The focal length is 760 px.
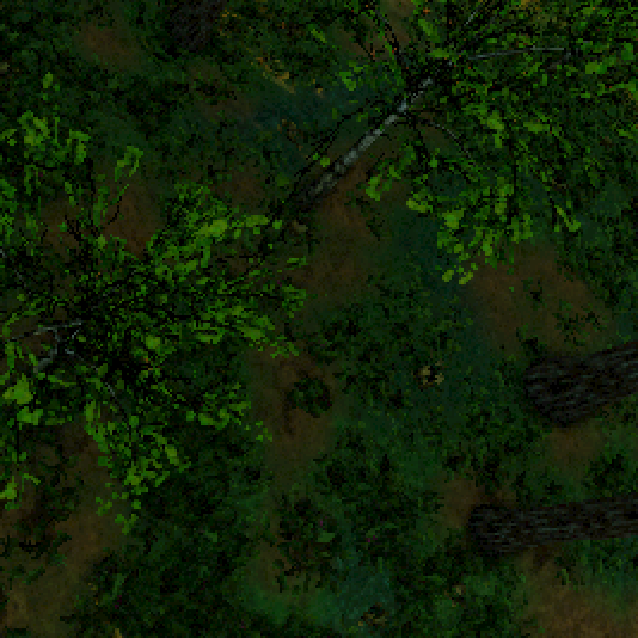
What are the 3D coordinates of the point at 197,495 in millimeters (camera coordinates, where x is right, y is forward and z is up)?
(-1863, 11675, -2675)

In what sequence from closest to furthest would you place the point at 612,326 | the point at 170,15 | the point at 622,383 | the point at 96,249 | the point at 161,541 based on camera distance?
the point at 96,249, the point at 161,541, the point at 622,383, the point at 170,15, the point at 612,326

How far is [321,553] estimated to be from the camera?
12062mm

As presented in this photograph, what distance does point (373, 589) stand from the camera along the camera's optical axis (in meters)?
12.5

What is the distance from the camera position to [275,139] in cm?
1544

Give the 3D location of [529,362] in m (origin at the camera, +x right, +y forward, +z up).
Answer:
(4.26, 15.65, -0.85)

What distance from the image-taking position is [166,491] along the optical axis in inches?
449

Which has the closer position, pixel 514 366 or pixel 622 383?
pixel 622 383

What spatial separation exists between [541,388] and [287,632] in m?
6.82

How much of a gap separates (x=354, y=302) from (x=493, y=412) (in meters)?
3.40

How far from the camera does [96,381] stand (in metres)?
8.16

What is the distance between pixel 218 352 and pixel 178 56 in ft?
20.9

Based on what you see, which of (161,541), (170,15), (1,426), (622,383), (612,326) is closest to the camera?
(1,426)

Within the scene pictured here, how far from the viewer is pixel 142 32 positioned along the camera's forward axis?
14902 millimetres

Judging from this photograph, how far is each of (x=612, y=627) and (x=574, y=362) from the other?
16.2 feet

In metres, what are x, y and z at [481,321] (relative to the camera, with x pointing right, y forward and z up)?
(3.29, 15.63, -0.03)

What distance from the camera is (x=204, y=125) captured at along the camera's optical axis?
1475 centimetres

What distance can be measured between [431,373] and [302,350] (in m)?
2.50

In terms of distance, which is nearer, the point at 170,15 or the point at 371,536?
the point at 371,536

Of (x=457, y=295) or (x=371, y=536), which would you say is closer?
(x=371, y=536)

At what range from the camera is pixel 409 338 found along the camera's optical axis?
14.8m

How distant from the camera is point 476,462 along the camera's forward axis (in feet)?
46.6

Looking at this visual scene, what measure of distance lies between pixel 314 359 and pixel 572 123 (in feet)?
34.9
